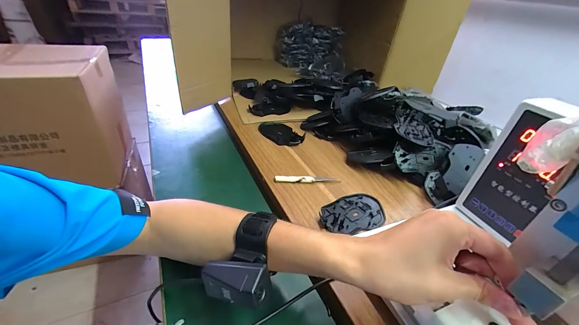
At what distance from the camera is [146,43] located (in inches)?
59.49

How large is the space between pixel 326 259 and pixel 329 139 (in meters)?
0.393

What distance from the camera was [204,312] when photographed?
0.294 metres

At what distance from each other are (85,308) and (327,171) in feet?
3.712

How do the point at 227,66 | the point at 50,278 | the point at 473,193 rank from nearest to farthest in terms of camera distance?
1. the point at 473,193
2. the point at 227,66
3. the point at 50,278

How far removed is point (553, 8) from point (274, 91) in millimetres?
789

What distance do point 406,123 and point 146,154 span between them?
173.2cm

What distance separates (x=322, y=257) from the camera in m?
0.232

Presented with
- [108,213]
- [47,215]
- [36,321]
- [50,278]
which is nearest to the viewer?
[47,215]

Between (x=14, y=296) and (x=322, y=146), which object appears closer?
(x=322, y=146)

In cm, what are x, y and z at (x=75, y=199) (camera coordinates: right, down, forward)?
(-19.4, 3.3, 23.5)

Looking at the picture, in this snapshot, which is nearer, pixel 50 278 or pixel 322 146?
pixel 322 146

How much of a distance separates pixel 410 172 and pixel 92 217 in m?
0.474

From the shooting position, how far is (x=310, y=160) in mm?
529

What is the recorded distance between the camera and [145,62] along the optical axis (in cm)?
163.4

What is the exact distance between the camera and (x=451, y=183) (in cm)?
43.5

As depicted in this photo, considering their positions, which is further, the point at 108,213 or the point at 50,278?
the point at 50,278

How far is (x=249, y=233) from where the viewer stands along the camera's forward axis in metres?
0.265

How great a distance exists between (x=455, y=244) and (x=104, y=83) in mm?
1227

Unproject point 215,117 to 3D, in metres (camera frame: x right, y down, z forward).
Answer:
(-0.201, -0.124, 0.709)

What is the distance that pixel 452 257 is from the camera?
0.212m

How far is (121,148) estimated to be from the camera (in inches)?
42.78

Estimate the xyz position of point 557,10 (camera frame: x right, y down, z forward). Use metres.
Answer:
(0.726, -0.412, 0.704)
